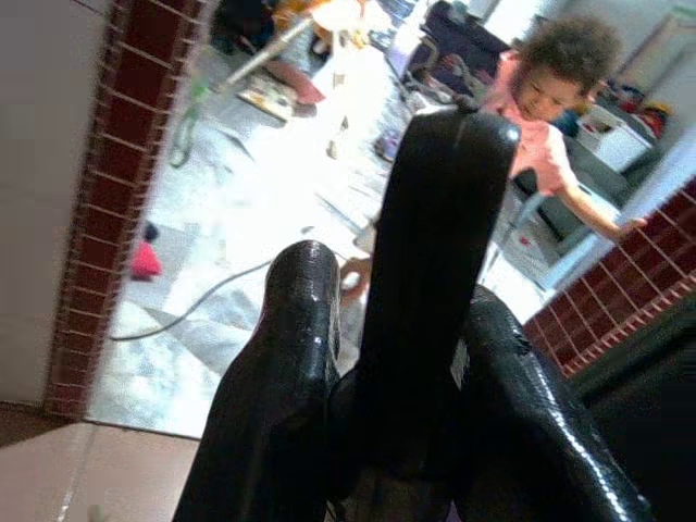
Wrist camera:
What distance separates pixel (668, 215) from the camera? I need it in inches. 34.2 in.
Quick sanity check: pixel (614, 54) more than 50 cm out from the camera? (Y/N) Y.
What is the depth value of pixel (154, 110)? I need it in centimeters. 45.8 cm.
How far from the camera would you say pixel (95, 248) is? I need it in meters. 0.581 m.
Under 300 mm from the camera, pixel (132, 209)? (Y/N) N.
